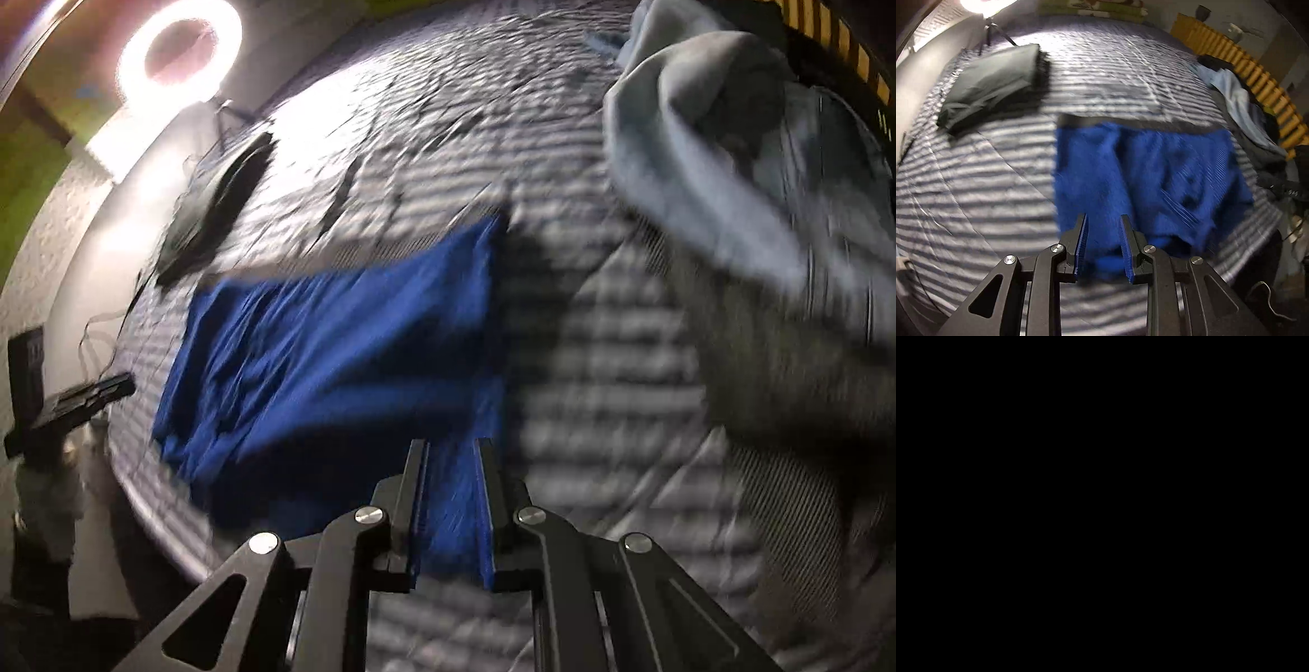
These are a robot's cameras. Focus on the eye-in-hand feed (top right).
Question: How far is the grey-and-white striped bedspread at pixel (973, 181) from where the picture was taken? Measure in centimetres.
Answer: Depth: 18.6 cm.

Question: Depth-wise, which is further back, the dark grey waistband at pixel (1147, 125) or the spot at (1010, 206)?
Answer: I'd go with the dark grey waistband at pixel (1147, 125).

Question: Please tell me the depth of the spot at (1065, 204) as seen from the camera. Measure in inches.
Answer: 7.7 in, roughly.

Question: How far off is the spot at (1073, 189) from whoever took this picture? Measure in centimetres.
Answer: Around 20.2 cm.

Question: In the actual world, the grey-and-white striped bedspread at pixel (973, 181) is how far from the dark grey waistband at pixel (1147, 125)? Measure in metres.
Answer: It's about 0.319 m.

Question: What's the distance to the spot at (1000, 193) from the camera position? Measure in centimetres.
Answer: That's 18.9 cm.

